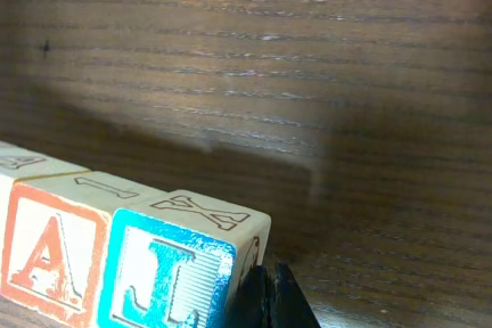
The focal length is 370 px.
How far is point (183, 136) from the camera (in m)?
0.110
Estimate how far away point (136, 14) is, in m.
0.112
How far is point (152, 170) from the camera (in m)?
0.113
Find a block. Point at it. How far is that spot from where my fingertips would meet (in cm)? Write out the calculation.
Where the fingertips would meet: at (260, 295), depth ≈ 9.5 cm
Block: at (63, 206), depth ≈ 8.3 cm
Ahead = object depth - fingertip depth = 8.3 - 9.5 = -1.2 cm
Right of the fingertips ≈ -4.4 cm
Down from the fingertips ≈ -2.4 cm
Total distance = √(ahead² + right² + down²) = √((-1.2)² + (-4.4)² + (-2.4)²) = 5.2 cm
